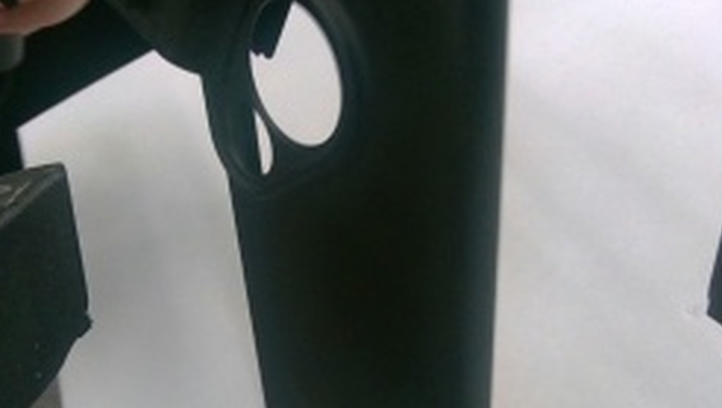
### What's the spatial distance between point <462, 371> and point <341, 294>?
A. 33 mm
B. 19 mm
A

### Of point <341, 294> and point <650, 121>, which one is farther from the camera?
A. point <650, 121>
B. point <341, 294>
A

### At what distance from the camera does point <647, 27> appear?
A. 734 mm
B. 353 mm
B

### I want to know how far point <702, 168> is from the camera.
A. 177 mm
B. 281 mm
B

### is point <297, 289> behind point <462, 371> depth-wise
A. No
B. Yes
B

### What is the depth value of point <518, 397>?
A. 467 mm
B. 1795 mm
C. 238 mm
D. 916 mm
C

### Based on this photo, what's the distance between point <702, 168> and point <650, 121>?
A. 38 mm
B. 19 mm
C. 9 mm
D. 5 mm
A

